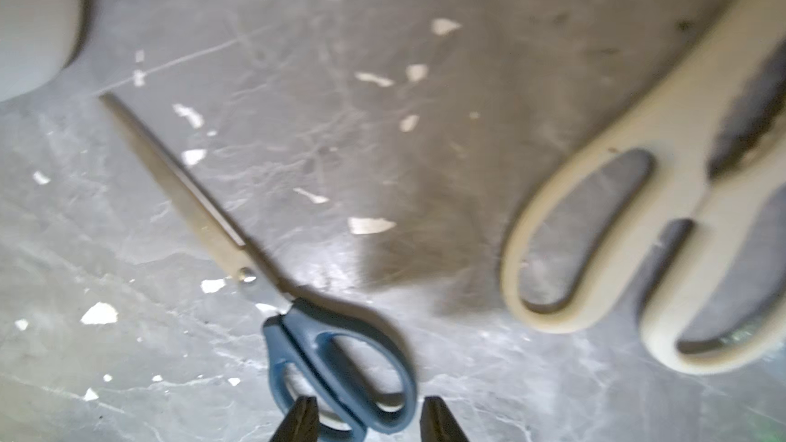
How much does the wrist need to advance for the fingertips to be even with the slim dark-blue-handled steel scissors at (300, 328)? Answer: The remaining forward travel before the fingers are even with the slim dark-blue-handled steel scissors at (300, 328) is 0.039 metres.
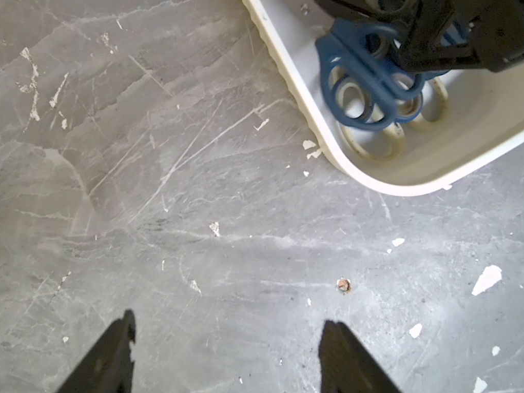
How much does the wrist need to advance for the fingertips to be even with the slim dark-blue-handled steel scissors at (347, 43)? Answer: The remaining forward travel before the fingers are even with the slim dark-blue-handled steel scissors at (347, 43) is 0.182 metres.
